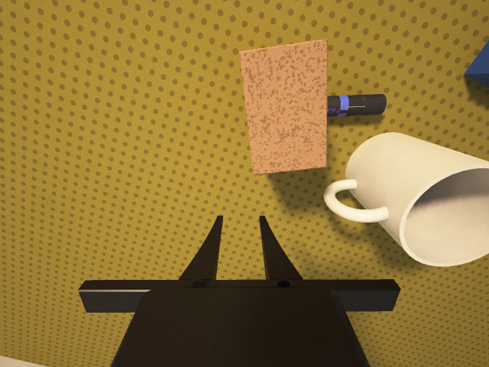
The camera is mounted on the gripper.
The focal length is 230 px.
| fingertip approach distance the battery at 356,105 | 8.4 centimeters |
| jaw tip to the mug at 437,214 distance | 18.8 centimeters |
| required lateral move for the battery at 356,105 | Right |
